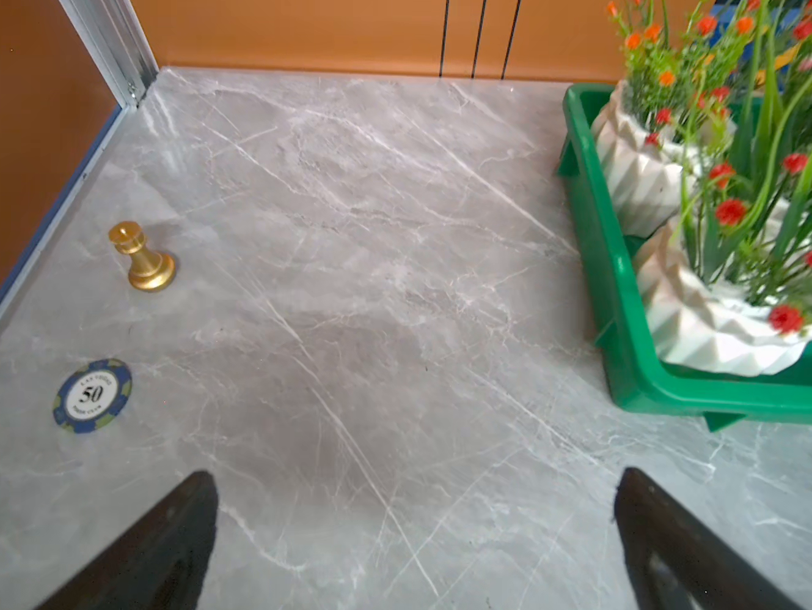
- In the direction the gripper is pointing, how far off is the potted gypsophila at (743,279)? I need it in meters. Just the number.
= 0.105
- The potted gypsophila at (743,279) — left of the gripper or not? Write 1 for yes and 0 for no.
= 0
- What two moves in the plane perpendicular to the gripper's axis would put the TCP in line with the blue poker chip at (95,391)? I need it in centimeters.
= 19.0 to the left, 8.6 down
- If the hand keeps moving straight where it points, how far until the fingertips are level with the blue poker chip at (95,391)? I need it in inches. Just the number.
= 4.7
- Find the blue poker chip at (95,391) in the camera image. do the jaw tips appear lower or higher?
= lower
